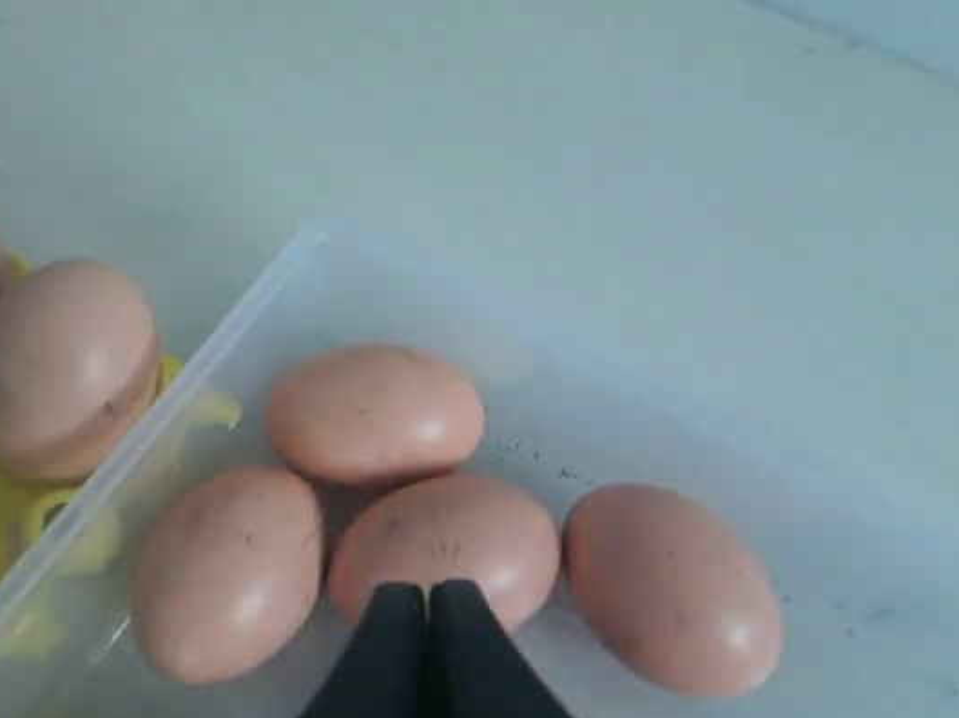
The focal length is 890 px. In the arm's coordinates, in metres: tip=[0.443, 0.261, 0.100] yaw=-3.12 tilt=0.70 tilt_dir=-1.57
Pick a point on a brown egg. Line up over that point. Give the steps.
Brown egg: at (668, 588)
Where the gripper would land: (402, 684)
Offset right in the image ≈ 0.058 m
Offset up in the image ≈ 0.020 m
Image right, in the arm's axes = (cos(yaw), sin(yaw)) = (cos(-3.12), sin(-3.12)) = (-1.000, -0.022)
Image up, in the arm's axes = (-sin(yaw), cos(yaw)) = (0.022, -1.000)
Move = offset right × image right + offset up × image up = 0.058 × (-1.000, -0.022) + 0.020 × (0.022, -1.000) = (-0.058, -0.021) m
Goal = tip + move = (0.443, 0.261) + (-0.058, -0.021) = (0.385, 0.240) m
Length of the move = √((-0.058)² + (-0.021)²) = 0.062 m
Lined up before the move (within 0.02 m)? 0.062 ≥ 0.02, so no
